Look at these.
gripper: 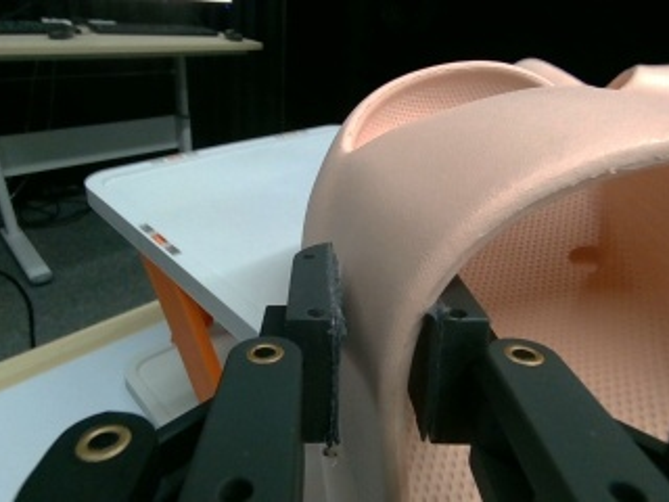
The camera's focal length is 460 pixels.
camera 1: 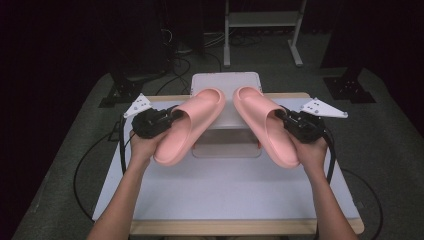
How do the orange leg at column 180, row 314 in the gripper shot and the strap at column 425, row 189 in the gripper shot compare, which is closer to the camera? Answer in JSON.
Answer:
{"answer": "strap"}
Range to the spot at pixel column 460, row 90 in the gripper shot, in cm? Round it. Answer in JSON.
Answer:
{"answer_cm": 18}
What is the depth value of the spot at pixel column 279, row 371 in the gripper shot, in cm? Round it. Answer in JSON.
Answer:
{"answer_cm": 6}
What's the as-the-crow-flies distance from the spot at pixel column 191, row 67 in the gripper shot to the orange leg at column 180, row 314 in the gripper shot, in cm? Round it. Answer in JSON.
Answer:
{"answer_cm": 217}
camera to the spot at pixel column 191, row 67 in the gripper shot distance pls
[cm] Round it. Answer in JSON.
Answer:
{"answer_cm": 211}
